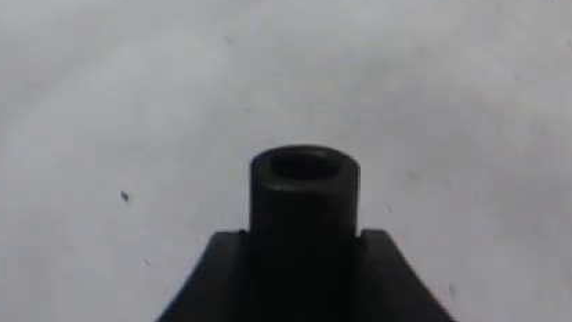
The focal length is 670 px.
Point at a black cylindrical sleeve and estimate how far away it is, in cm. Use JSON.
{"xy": [303, 209], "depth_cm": 10.1}
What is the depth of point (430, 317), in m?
0.087
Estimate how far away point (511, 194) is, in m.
0.222
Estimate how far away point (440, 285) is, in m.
0.217
